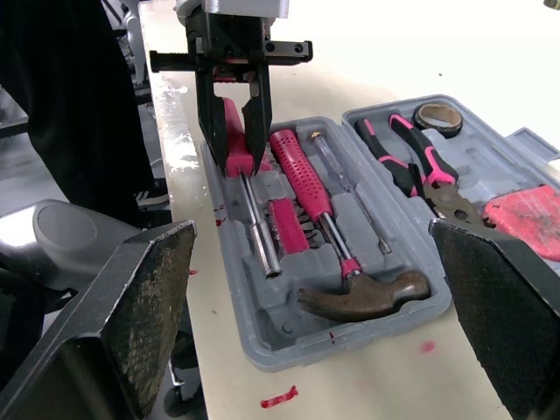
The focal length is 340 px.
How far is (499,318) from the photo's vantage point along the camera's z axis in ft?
0.232

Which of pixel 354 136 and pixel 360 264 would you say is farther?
pixel 354 136

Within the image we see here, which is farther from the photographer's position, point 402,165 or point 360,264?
point 402,165

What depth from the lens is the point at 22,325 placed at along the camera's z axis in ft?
0.894

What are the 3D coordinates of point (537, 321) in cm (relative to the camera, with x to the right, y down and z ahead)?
(4.6, 2.0, 6.0)

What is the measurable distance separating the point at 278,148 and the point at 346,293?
13.6cm

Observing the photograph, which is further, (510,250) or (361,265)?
(361,265)

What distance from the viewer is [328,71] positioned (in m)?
0.416

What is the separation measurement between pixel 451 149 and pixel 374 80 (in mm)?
154

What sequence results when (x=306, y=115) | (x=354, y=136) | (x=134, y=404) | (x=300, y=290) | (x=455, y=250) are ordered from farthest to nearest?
1. (x=306, y=115)
2. (x=354, y=136)
3. (x=300, y=290)
4. (x=455, y=250)
5. (x=134, y=404)

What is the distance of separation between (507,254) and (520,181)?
24.1 cm

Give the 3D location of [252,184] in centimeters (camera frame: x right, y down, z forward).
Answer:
(-2.1, -2.0, 25.3)

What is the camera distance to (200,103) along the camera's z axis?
0.218 metres

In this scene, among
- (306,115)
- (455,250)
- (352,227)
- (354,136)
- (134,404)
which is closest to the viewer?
(134,404)

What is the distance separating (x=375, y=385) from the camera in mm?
177

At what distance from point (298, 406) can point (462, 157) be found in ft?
0.759

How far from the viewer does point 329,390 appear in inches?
6.92

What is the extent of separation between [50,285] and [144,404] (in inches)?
12.64

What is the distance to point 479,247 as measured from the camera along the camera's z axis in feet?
0.252

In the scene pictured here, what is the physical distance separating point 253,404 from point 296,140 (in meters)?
0.200

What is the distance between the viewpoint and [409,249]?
0.214 meters

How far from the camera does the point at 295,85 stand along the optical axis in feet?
1.287

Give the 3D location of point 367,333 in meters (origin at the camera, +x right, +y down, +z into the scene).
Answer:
(0.046, 0.065, 0.180)
